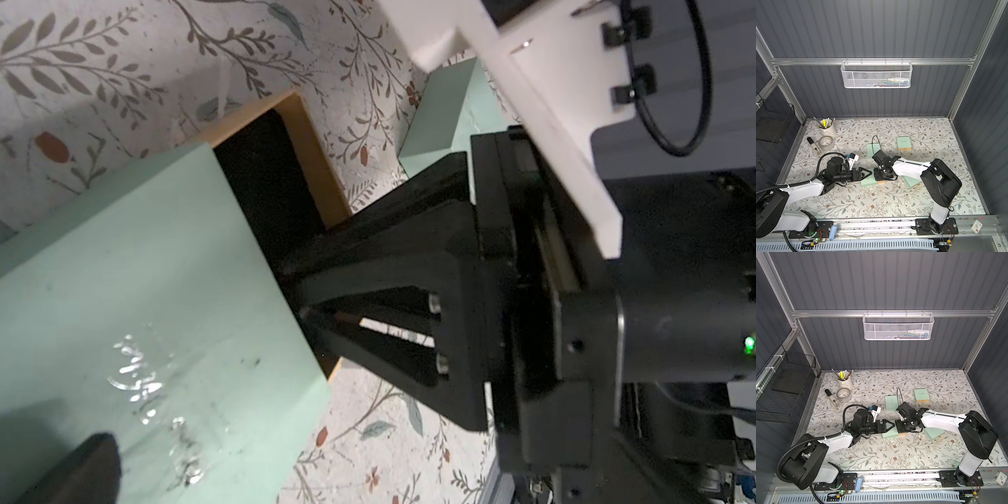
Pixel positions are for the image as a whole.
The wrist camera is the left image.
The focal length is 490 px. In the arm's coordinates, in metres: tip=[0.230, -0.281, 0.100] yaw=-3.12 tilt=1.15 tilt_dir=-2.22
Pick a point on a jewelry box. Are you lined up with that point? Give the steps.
Jewelry box: at (25, 348)
Spot straight below the gripper: (206, 436)
Offset right in the image ≈ -0.045 m
Offset up in the image ≈ 0.019 m
Image right, in the arm's axes = (cos(yaw), sin(yaw)) = (cos(-3.12), sin(-3.12)) = (-1.000, -0.022)
Image up, in the arm's axes = (-sin(yaw), cos(yaw)) = (0.022, -1.000)
Move = offset right · image right + offset up · image up = -0.045 · (-1.000, -0.022) + 0.019 · (0.022, -1.000) = (0.045, -0.018) m
Goal = tip + move = (0.230, -0.281) + (0.045, -0.018) = (0.275, -0.299) m
Distance to move = √(0.045² + (-0.018)²) = 0.048 m
Lined up (within 0.02 m)? 0.048 ≥ 0.02, so no
